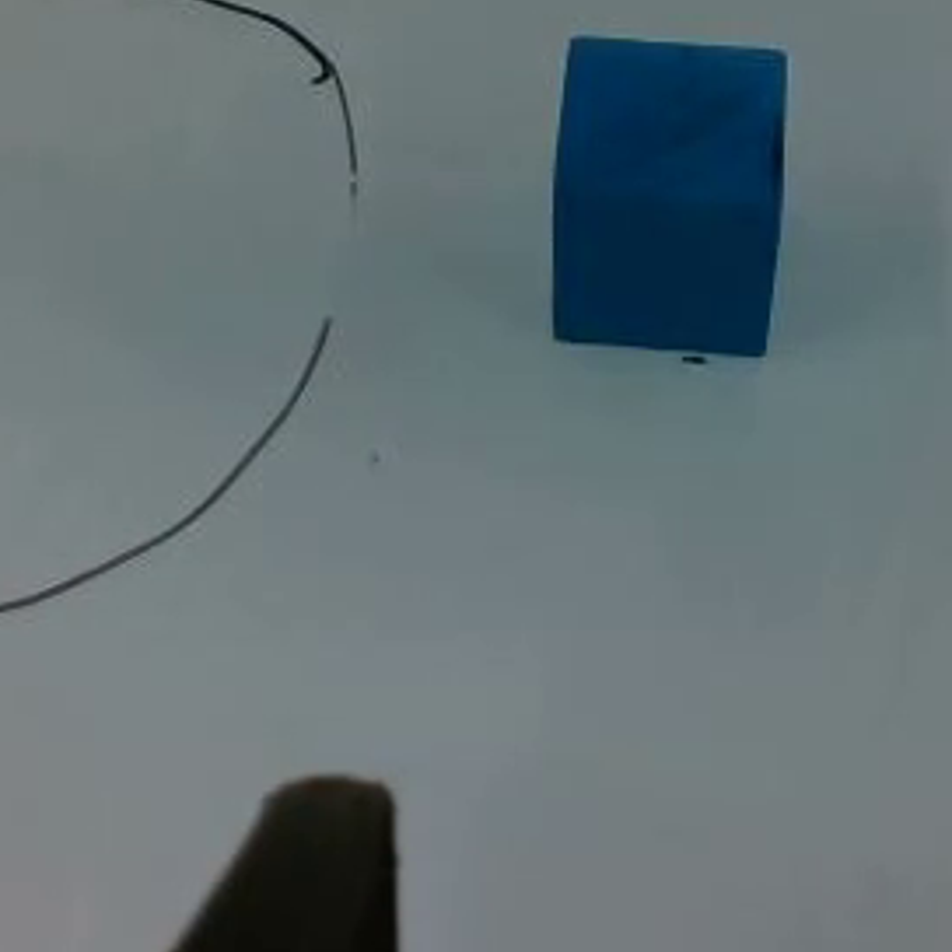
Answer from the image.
To grasp the blue cube, what opening width is needed?
Answer:
0.047 m
What is the maximum extent of the blue cube?
Answer:
0.067 m
